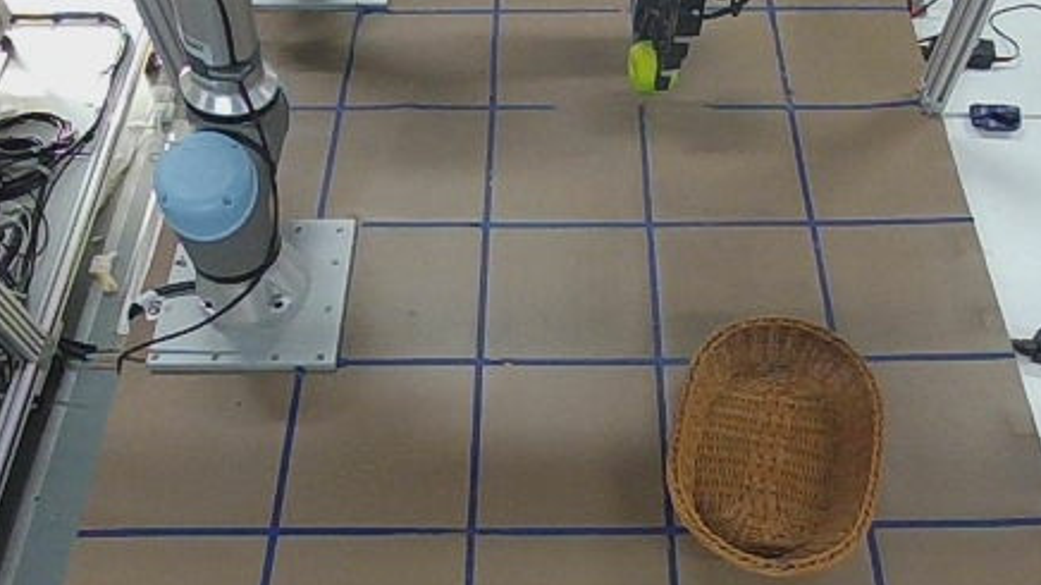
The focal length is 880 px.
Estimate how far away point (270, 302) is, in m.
1.169
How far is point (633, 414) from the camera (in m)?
1.142
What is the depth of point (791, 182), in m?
1.342
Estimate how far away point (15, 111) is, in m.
2.336
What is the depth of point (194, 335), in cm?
118.2
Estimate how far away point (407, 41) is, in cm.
149.9
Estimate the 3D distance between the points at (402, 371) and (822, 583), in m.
0.595
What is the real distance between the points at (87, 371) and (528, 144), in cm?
136.9
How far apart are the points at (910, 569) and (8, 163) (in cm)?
231.7
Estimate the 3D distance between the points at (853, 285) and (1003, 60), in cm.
67.4
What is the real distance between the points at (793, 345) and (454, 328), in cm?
45.2
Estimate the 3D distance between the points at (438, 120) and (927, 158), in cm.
76.5
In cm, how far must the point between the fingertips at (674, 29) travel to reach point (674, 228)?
33.9
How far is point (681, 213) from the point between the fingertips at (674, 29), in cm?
34.2
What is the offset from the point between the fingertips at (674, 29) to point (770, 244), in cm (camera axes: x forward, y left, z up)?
27.4, -17.3, -19.5
